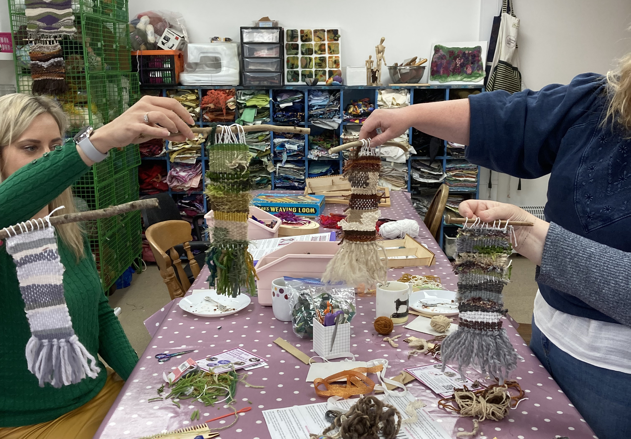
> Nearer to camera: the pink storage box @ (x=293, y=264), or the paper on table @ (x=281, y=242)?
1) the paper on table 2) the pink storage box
2
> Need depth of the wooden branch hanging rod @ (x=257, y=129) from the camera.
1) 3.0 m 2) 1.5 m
2
